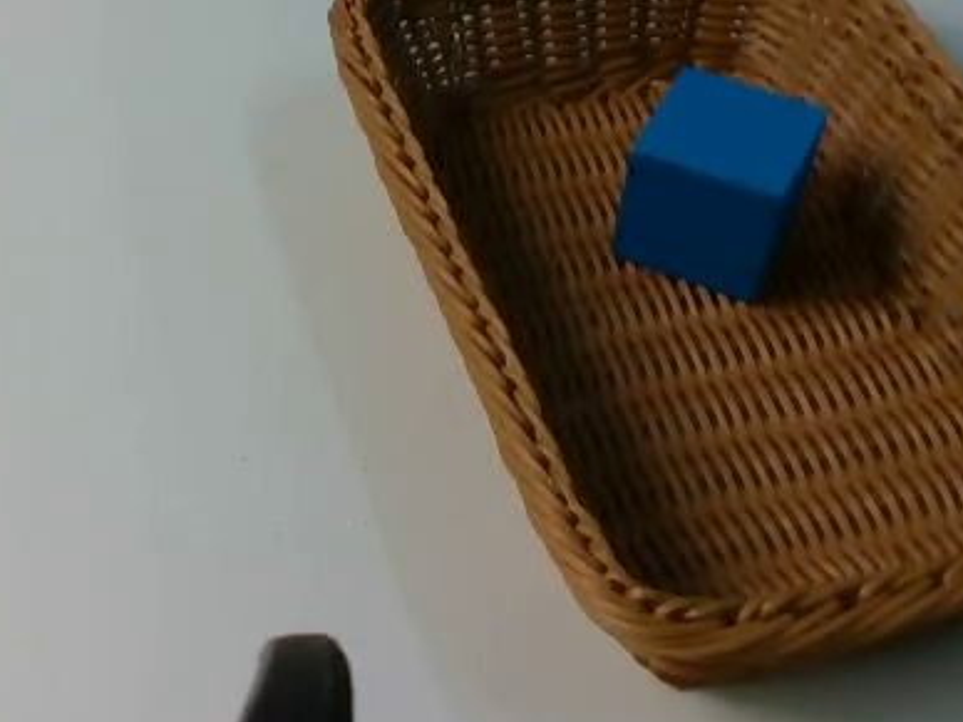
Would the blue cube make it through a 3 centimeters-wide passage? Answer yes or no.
no

